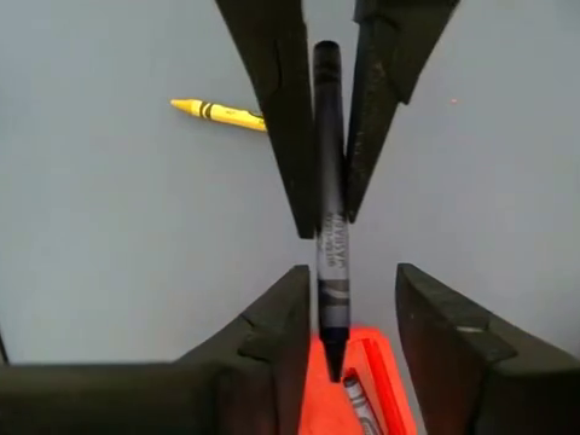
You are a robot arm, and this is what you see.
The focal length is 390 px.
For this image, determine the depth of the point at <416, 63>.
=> 0.078 m
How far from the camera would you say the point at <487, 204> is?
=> 0.205 m
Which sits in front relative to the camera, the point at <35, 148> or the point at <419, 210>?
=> The point at <419, 210>
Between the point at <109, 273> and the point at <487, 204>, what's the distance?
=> 0.220 m
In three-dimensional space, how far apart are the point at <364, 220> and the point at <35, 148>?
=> 0.198 m
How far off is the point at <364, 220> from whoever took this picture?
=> 0.216 m
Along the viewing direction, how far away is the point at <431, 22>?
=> 0.074 m
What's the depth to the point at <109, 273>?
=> 0.241 m
